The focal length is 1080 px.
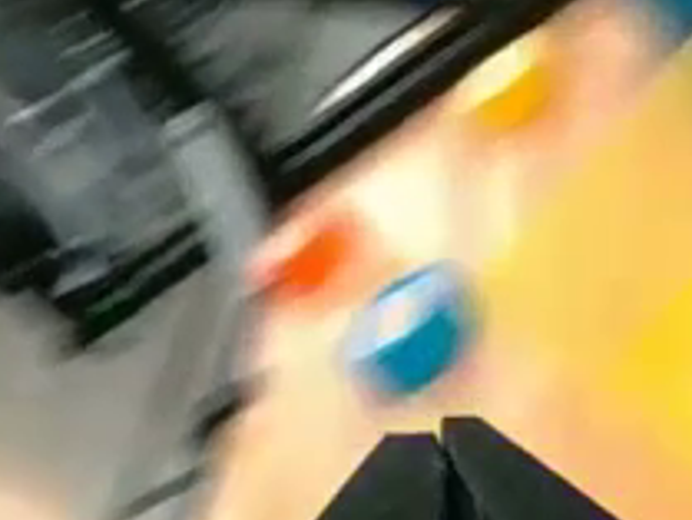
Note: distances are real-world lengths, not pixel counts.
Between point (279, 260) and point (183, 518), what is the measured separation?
7.31 inches

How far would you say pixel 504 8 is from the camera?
2.393 ft

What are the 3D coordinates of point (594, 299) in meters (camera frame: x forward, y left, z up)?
(0.417, -0.096, -0.016)

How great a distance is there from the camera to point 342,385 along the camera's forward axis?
22.66 inches

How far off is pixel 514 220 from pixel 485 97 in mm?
110

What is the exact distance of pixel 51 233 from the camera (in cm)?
91.0

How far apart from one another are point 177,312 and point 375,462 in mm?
804

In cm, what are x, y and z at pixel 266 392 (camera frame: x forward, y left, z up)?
(63.7, 4.8, -7.9)

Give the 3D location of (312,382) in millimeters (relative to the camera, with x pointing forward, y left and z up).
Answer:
(605, 19, -69)

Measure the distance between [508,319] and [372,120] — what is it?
0.416m

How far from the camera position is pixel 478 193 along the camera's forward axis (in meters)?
0.624

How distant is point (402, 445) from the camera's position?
9.7cm

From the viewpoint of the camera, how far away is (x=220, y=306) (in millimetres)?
804

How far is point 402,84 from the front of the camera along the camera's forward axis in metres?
0.781

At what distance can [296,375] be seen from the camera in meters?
0.622

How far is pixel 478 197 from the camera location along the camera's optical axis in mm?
621

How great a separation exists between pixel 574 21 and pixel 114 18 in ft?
1.048
